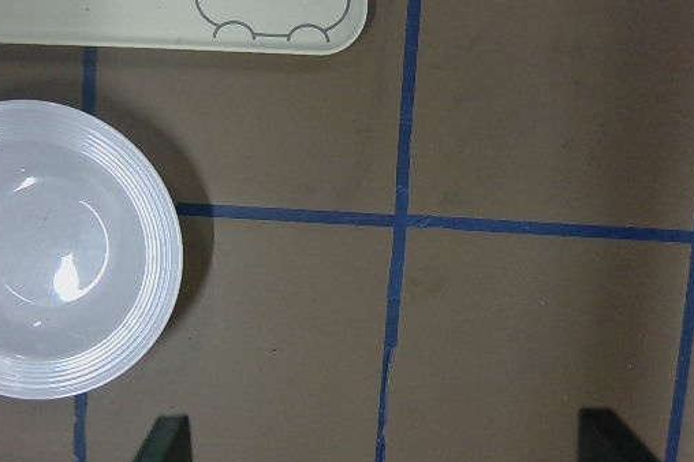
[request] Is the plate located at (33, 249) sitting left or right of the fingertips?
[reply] left
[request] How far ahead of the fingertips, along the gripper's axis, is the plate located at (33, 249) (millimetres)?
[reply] 330 millimetres
